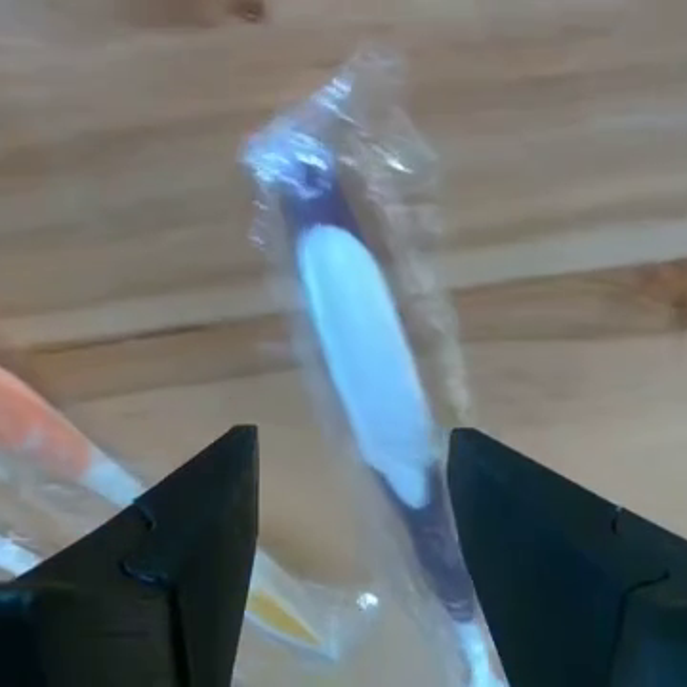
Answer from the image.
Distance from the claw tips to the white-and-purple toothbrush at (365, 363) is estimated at 17 mm.
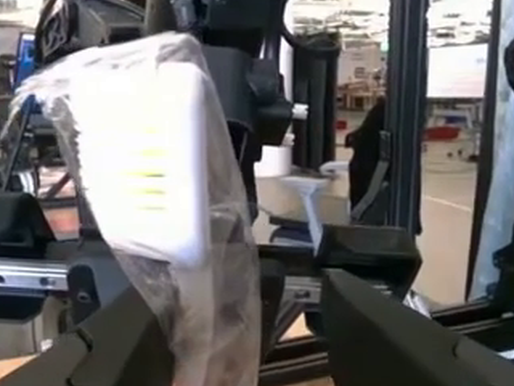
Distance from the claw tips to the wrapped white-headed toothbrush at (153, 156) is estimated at 50 mm.
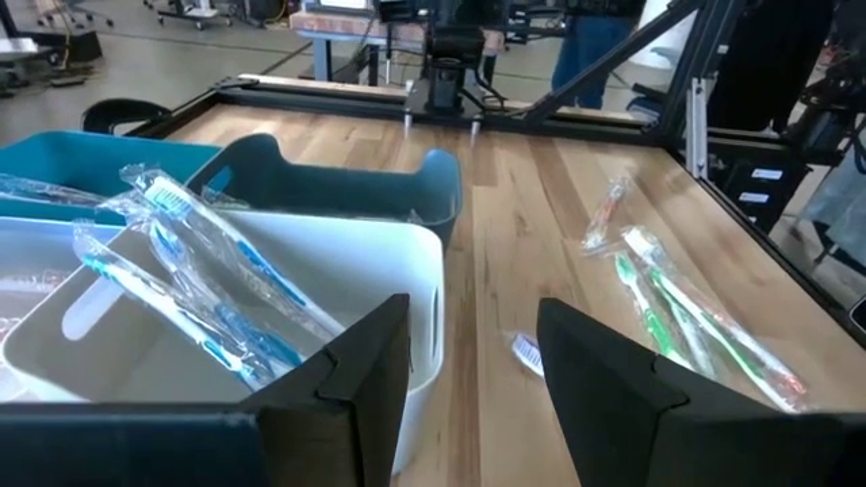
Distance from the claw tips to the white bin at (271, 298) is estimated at 210 mm.
